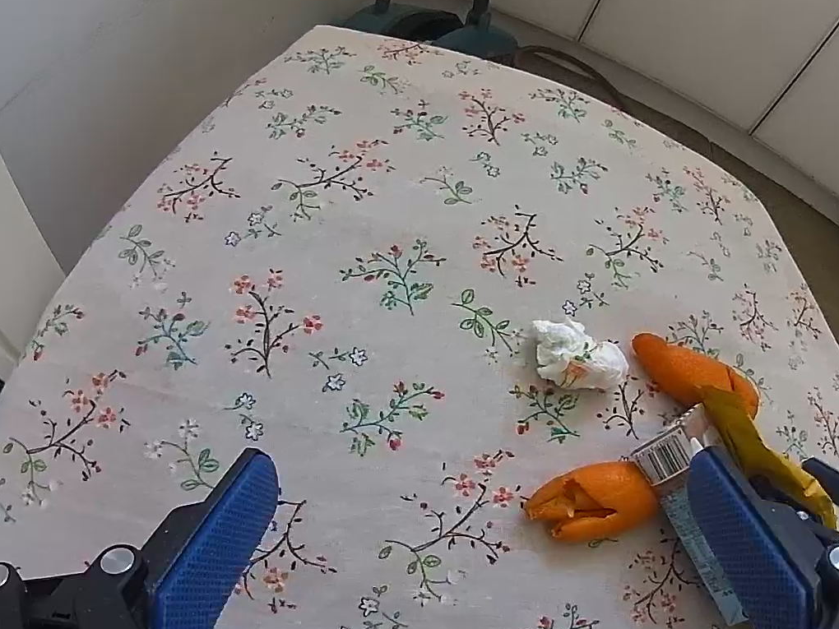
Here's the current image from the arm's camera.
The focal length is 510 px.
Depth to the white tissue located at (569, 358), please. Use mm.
251 millimeters
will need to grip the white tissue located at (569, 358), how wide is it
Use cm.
3.5 centimeters
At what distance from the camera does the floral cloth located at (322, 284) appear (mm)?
265 millimeters
